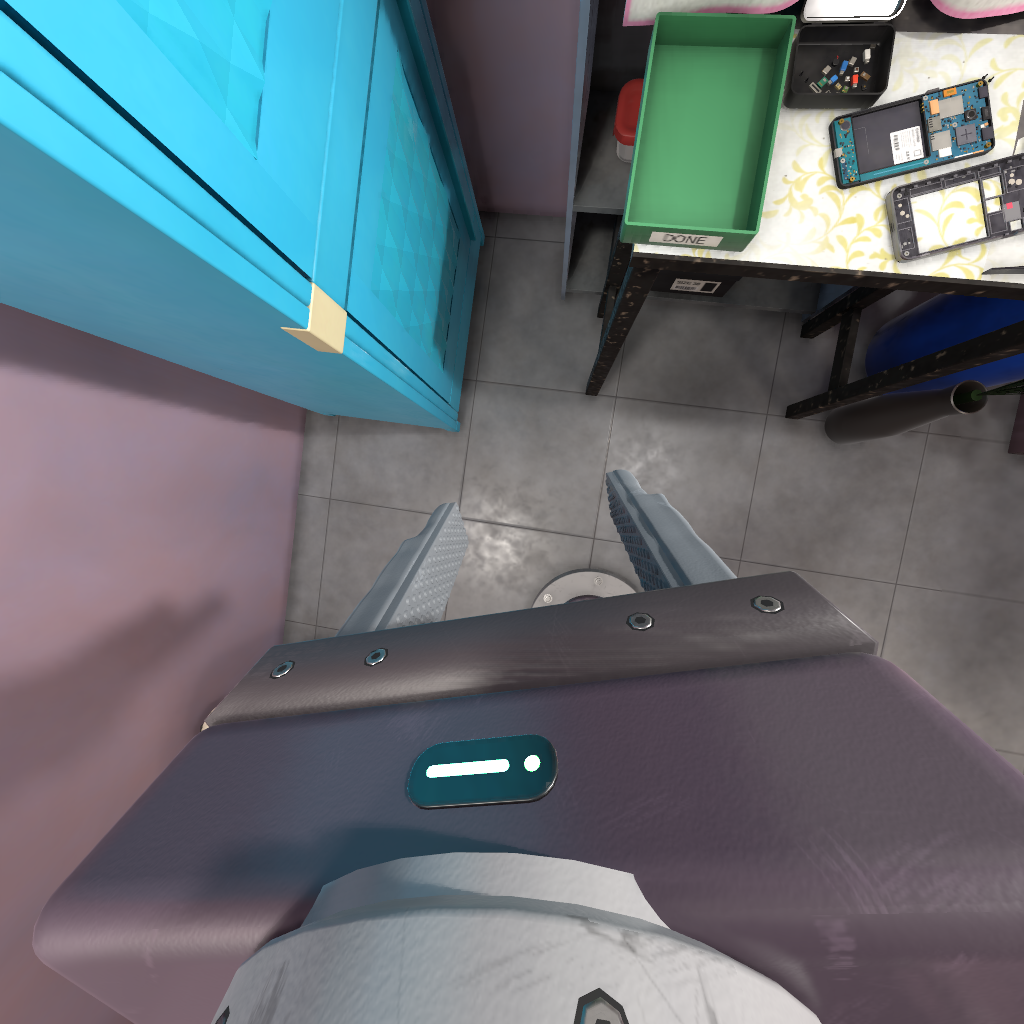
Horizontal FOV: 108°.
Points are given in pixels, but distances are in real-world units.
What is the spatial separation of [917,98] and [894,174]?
0.072 metres

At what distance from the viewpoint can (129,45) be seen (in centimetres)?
22.9

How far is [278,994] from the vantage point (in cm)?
2.9

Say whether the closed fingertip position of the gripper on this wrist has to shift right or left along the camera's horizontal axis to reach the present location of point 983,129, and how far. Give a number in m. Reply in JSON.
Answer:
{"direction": "right", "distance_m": 0.446}

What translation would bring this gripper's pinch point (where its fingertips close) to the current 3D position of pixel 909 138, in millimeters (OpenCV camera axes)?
(385, -370, 185)

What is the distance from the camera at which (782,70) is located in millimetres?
358

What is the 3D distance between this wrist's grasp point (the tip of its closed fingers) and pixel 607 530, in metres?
0.966

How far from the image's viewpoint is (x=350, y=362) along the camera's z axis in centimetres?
52.9

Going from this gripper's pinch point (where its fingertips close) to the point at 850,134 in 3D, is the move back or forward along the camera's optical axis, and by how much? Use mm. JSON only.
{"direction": "forward", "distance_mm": 188}

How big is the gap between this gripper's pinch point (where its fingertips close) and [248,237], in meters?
0.372

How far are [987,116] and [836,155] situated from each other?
0.136 meters

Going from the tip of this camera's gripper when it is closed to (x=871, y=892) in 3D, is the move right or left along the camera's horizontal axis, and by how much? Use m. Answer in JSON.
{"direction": "right", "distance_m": 0.019}

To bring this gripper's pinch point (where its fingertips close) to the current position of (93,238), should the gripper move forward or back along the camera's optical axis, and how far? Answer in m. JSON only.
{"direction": "forward", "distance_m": 0.099}

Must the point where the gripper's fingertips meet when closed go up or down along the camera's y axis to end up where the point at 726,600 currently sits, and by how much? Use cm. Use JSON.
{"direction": "down", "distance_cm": 1.7}

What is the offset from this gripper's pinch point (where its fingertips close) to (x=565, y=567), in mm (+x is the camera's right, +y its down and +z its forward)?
(151, 169, 942)

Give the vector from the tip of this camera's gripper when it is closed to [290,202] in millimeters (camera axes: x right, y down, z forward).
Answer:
(-231, -306, 184)

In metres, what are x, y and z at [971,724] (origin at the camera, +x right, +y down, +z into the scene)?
(1.285, 0.594, 1.040)

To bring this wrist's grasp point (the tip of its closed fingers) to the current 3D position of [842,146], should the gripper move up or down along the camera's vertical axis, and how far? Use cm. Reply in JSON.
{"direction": "up", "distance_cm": 36.7}

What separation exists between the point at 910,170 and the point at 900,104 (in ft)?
0.214

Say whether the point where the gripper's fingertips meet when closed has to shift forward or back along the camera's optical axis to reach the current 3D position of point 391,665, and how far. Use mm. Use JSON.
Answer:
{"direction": "back", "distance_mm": 116}
